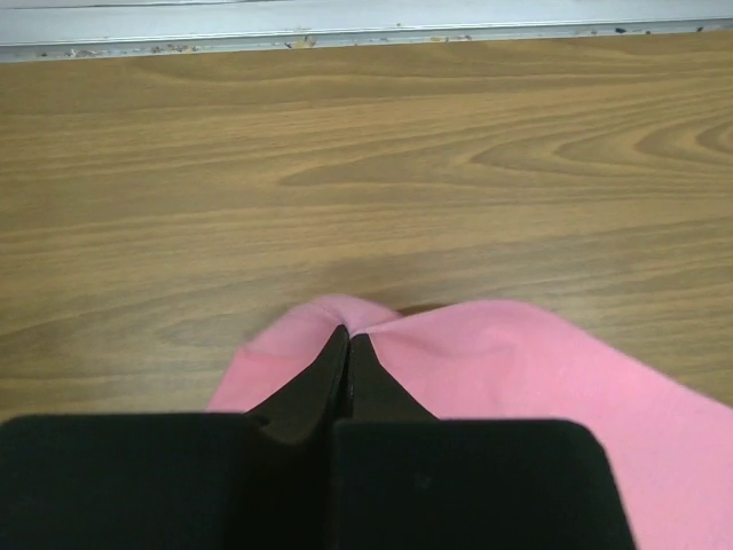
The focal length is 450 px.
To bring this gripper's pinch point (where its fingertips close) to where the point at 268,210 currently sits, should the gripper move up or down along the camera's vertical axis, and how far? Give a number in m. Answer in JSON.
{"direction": "up", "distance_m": 0.052}

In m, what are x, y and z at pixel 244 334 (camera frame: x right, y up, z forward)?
(-0.060, -0.025, 0.214)

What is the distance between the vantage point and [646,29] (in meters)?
0.252

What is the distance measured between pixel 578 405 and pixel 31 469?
0.225 metres

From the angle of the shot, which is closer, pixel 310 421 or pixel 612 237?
pixel 310 421

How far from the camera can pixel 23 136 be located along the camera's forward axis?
21.7cm

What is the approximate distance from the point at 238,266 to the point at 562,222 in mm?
166

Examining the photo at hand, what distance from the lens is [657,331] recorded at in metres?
0.229

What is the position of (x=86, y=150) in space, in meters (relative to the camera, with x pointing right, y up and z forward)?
(-0.140, 0.065, 0.219)

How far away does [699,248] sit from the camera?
236 millimetres

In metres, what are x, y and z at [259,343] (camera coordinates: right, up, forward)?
(-0.053, -0.029, 0.214)

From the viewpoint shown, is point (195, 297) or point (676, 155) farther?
point (676, 155)

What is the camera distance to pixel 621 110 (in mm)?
242

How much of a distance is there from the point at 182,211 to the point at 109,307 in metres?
0.057

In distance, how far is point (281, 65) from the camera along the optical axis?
9.11 inches

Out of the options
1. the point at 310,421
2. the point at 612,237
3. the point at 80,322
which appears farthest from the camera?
the point at 612,237

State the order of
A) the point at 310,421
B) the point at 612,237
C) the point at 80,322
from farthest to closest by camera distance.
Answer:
the point at 612,237 > the point at 80,322 > the point at 310,421

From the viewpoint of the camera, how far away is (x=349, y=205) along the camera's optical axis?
0.225 m

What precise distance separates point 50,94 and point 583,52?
0.918ft

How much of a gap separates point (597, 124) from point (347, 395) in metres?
0.223

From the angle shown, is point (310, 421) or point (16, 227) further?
point (16, 227)

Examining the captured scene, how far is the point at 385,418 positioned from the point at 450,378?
14.6cm

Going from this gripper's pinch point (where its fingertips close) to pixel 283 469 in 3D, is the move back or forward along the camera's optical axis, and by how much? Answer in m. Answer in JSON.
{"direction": "back", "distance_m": 0.102}

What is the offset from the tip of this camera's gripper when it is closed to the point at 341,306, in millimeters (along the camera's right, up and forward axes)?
(-8, 4, 68)

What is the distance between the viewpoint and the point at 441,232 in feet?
0.746

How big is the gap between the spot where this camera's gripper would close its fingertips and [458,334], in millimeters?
84

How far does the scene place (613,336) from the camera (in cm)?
22.7
